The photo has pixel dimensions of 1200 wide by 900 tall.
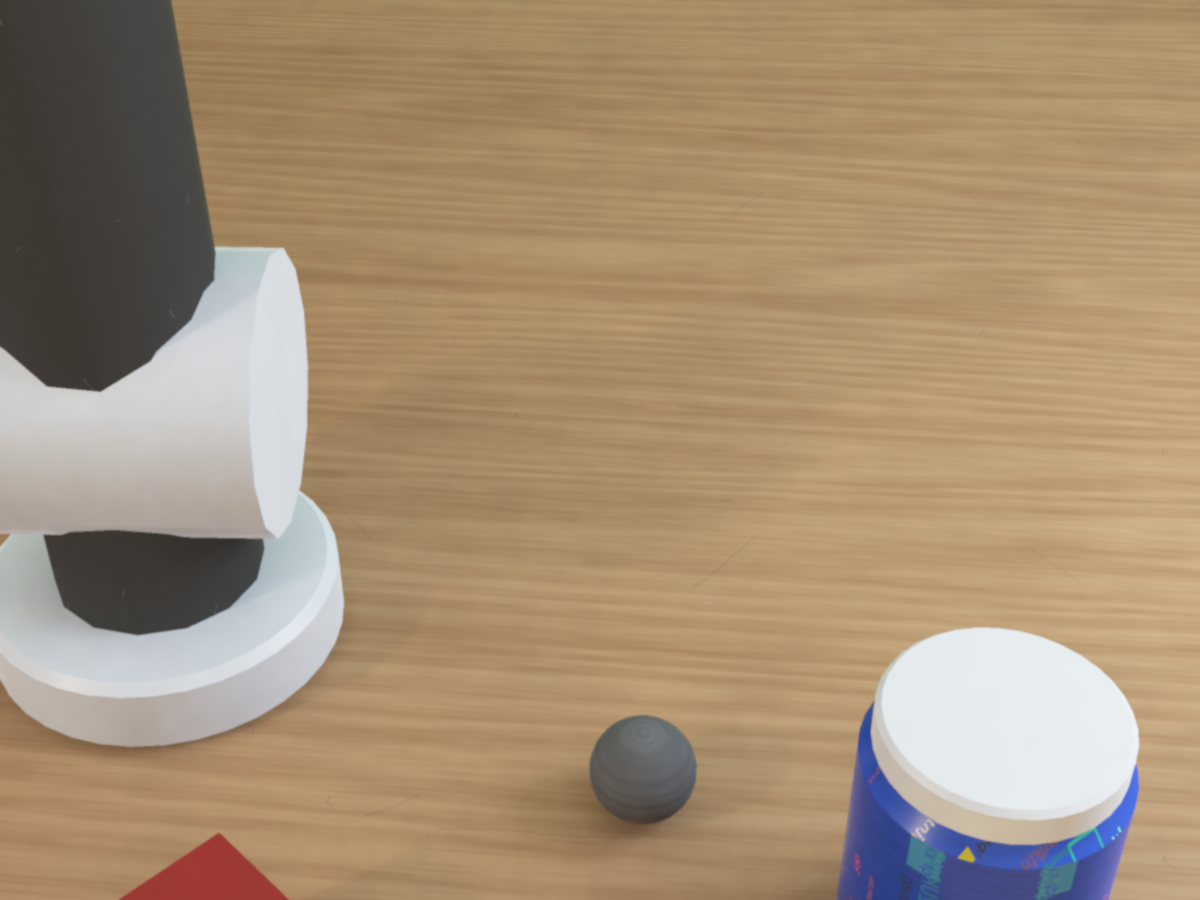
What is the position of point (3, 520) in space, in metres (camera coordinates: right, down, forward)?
(-0.217, 0.026, 0.632)

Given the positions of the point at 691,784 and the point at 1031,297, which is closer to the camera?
the point at 691,784

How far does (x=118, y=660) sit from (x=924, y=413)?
0.402 metres

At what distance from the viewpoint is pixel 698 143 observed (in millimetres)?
1068

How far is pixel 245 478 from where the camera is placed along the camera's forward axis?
2.004 ft

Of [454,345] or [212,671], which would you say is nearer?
[212,671]

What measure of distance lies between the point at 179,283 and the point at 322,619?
6.51 inches

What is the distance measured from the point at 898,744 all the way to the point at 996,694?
1.54 inches

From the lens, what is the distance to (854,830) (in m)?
0.555

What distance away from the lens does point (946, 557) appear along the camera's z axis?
766mm

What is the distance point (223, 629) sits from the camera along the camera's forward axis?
679 millimetres

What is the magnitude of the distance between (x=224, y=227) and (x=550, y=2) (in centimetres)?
35.8

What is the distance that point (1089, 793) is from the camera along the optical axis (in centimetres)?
50.6

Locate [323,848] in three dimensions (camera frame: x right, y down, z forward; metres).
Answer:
(-0.102, 0.146, 0.639)

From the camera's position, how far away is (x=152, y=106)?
553mm

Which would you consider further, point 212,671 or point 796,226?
point 796,226

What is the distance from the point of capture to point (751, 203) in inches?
39.76
